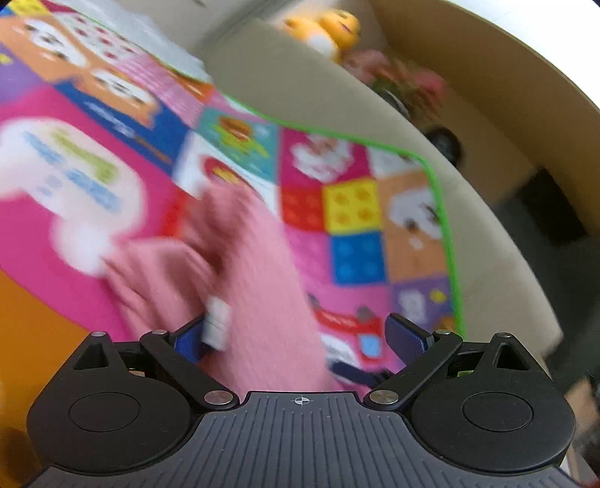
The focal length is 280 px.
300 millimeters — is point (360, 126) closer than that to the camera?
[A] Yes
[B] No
B
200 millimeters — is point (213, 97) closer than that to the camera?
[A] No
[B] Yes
A
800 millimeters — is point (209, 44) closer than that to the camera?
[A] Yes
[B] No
B
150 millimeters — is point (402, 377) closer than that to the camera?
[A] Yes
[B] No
A
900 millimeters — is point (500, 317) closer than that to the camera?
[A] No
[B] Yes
B
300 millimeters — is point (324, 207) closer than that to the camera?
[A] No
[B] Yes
A
